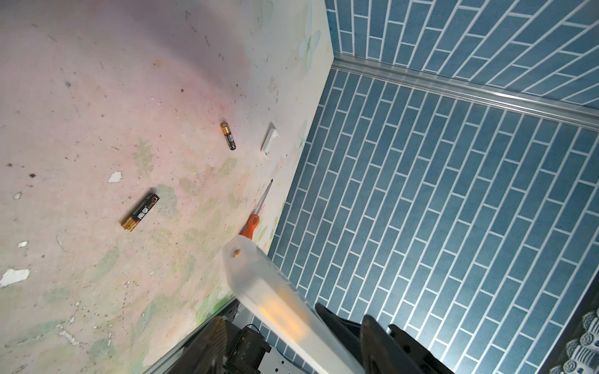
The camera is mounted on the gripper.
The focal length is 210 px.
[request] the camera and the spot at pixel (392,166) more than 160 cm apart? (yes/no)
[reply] no
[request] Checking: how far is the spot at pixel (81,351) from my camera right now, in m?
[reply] 0.23
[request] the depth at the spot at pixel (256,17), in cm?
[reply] 29
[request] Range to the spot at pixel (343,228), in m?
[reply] 0.72
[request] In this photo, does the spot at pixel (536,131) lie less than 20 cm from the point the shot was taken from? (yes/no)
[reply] no
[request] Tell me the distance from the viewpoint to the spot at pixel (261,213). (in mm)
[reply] 555
